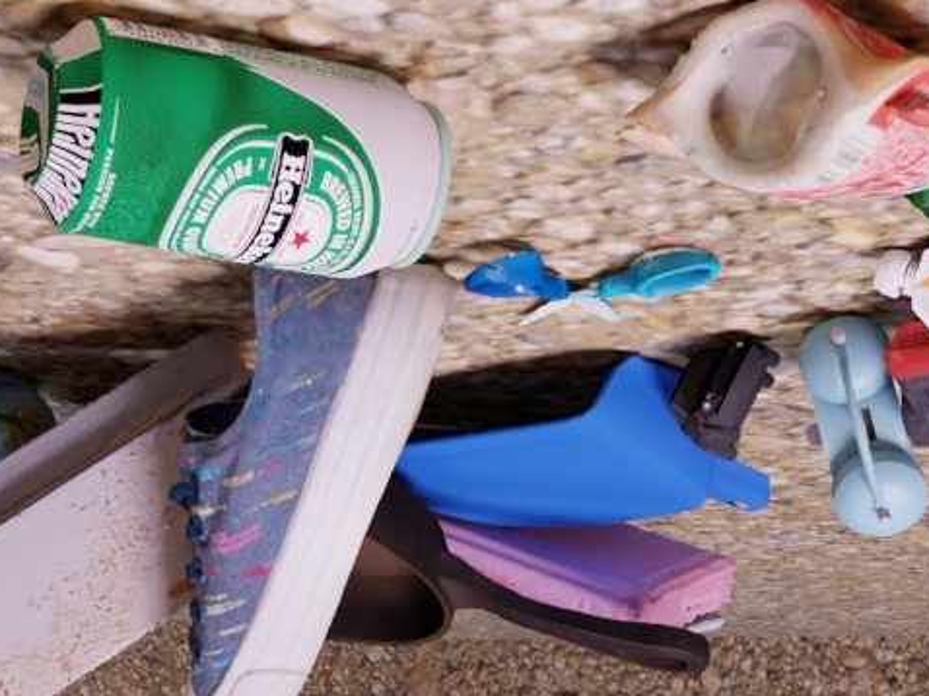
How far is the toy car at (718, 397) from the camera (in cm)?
76.3
